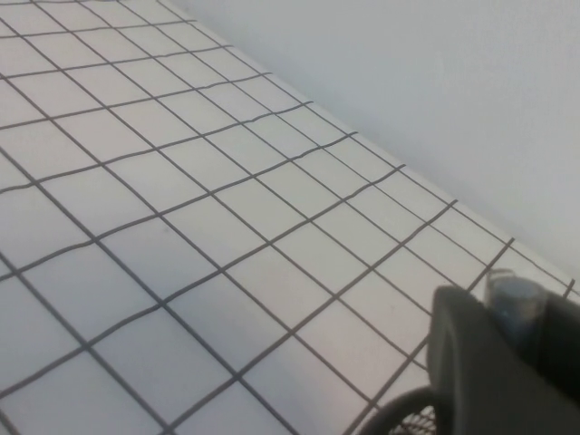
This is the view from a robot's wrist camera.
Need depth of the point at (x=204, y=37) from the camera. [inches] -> 21.0 inches
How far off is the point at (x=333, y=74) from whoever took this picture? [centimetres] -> 47.8 centimetres
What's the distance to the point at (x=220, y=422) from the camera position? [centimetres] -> 22.5 centimetres
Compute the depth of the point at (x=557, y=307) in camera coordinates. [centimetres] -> 10.0 centimetres
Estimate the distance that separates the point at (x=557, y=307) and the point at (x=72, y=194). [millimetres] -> 263 millimetres
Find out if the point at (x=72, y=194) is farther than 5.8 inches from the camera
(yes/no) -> Yes
